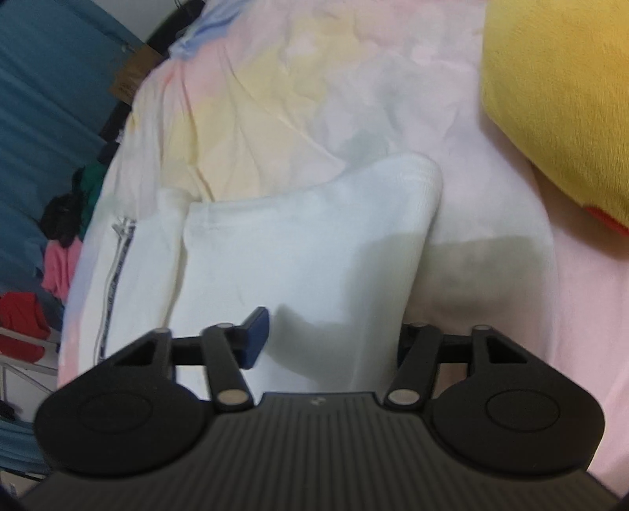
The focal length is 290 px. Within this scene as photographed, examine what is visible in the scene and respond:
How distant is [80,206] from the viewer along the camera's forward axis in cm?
93.0

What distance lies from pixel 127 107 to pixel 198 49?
123.2 cm

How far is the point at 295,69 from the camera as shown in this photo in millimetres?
287

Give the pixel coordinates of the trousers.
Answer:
(315,252)

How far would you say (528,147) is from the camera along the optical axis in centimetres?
10.3

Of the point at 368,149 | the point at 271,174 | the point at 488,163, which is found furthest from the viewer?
the point at 271,174

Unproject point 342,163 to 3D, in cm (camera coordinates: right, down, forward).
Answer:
(1.6, -6.3, 21.5)

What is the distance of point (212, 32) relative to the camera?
532 mm

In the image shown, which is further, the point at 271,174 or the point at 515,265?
the point at 271,174

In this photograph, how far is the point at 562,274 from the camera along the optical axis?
111 mm

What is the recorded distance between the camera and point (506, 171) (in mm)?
137

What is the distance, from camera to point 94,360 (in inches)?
11.69

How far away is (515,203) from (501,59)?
0.075 metres

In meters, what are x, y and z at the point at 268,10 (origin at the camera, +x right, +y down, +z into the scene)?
(-0.093, -0.420, 0.388)

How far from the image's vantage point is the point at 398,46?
0.711 ft

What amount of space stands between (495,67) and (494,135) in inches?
2.08

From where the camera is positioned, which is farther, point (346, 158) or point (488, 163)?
point (346, 158)

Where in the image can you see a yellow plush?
[558, 98]

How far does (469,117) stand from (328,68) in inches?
6.49
